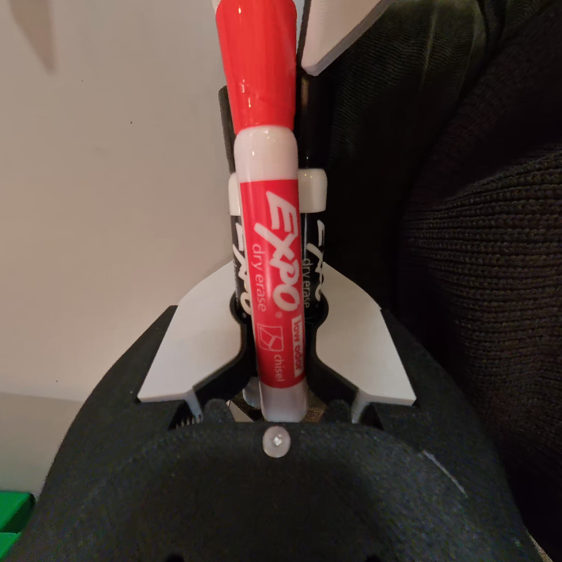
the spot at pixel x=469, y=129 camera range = 15.4 centimetres
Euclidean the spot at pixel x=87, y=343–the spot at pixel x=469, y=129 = 28.3 centimetres
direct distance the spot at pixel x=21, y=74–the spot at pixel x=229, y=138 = 13.6 centimetres
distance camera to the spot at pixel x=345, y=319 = 8.7 centimetres
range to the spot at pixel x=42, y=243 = 13.5 centimetres
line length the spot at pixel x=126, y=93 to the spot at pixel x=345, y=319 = 15.6 centimetres
